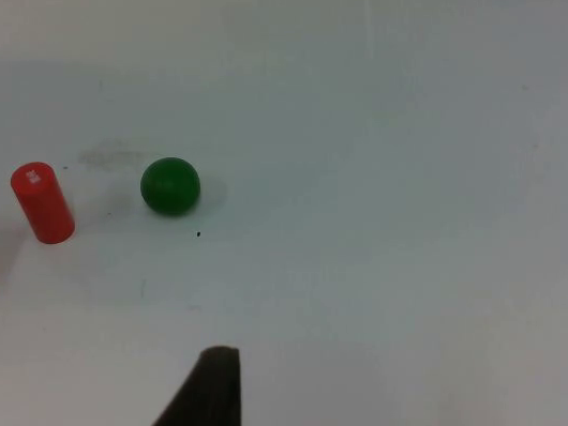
Not the pixel distance, the real one: how far is point <43, 42> from the green ball at <170, 185>? Answer in centimeters. A rough figure will do. Straight line: 27 centimetres.
What's the range from the camera to point <241, 0>? Answer in centimeters. A rough figure will do. I'd estimate 69 centimetres.
Estimate the distance from the camera to the green ball at <170, 185>. Answer in centimeters. A rough figure will do. That's 47 centimetres.
Quick sanity check: point <43, 42> more than 30 centimetres out from the camera? yes
What's the length of the vector from point <280, 400> to point <166, 155>? Answer in centimeters. A rough figure will do. Roughly 23 centimetres.
Not the pixel distance, the real one: how far is point <2, 25> from point <269, 336>? Answer in centimeters. A rough figure will do. About 44 centimetres apart.
what's the gap in depth from point <280, 400> to point <2, 25>
Answer in centimeters. A rough figure will do. I'd say 25 centimetres.
Given point <558, 161> and point <269, 336>, return the one farther from the camera. Looks like point <558, 161>.
